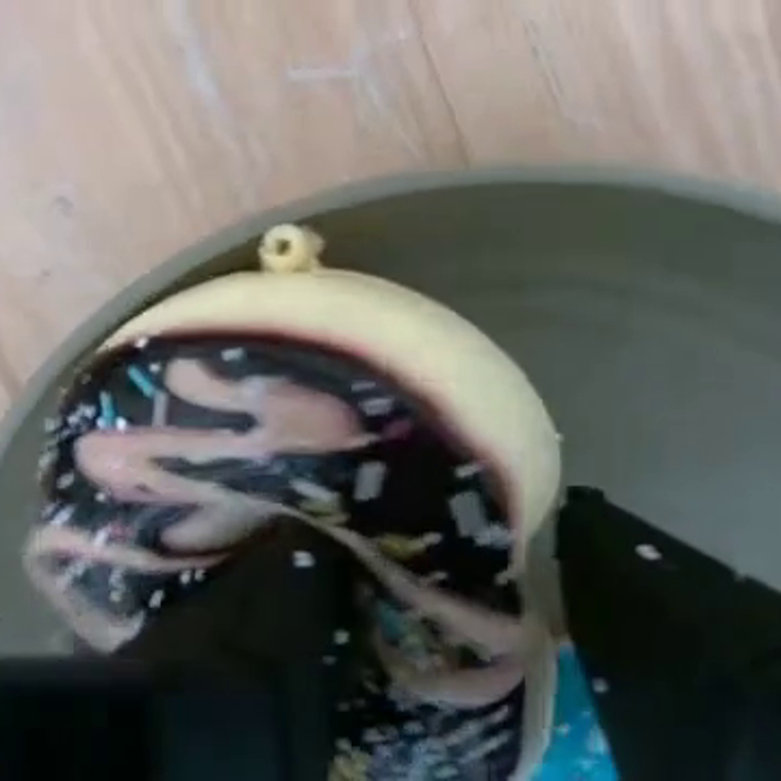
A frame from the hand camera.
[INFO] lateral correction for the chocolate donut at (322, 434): left
